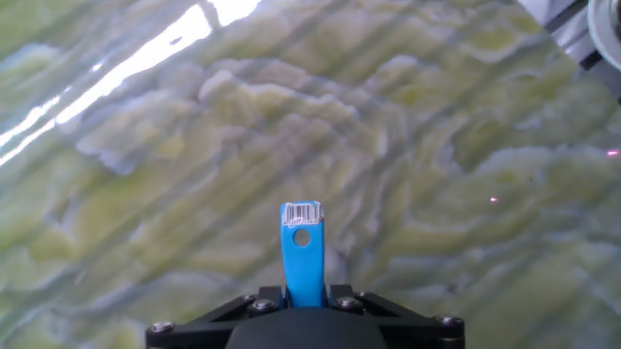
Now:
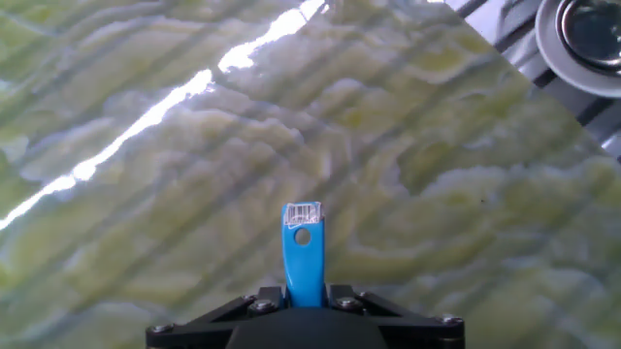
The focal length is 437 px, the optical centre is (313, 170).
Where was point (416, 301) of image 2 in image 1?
[467, 270]
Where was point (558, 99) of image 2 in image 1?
[602, 82]
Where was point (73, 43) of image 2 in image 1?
[119, 9]
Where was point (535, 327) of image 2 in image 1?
[571, 293]
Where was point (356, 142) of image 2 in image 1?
[411, 121]
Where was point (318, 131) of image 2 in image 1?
[374, 108]
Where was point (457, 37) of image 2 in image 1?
[510, 16]
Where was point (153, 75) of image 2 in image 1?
[206, 46]
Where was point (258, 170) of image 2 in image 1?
[316, 146]
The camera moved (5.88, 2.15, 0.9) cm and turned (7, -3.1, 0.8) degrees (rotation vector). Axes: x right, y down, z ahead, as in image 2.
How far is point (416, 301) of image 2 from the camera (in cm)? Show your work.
In image 1: (467, 270)
Lens distortion: small
Without the rotation = (467, 270) rotated by (-7, 3.1, -0.8) degrees = (502, 328)
Parallax in x = 502 - 416 = 86 px
Pixels from centre = 502 - 313 = 189 px
Depth = (focal length * move right - pixels from centre * move ahead) / parallax = (437 * 5.88 - 189 * 0.9) / 86 = (2569.56 - 170.1) / 86 = 2399.46 / 86 = 27.9 cm
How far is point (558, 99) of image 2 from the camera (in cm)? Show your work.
In image 1: (602, 82)
Lens distortion: small
Without the rotation = (602, 82) rotated by (-7, 3.1, -0.8) degrees = (631, 130)
Parallax in x = 631 - 558 = 73 px
Pixels from centre = 631 - 313 = 318 px
Depth = (focal length * move right - pixels from centre * move ahead) / parallax = (437 * 5.88 - 318 * 0.9) / 73 = (2569.56 - 286.2) / 73 = 2283.36 / 73 = 31.3 cm
